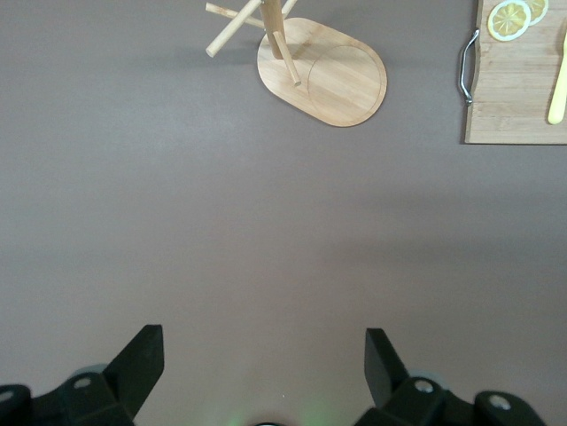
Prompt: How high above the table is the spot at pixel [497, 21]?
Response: 0.019 meters

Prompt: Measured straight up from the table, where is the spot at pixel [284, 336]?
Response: 0.000 meters

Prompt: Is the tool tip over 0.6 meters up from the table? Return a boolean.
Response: false

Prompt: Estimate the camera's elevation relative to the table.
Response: 0.600 meters

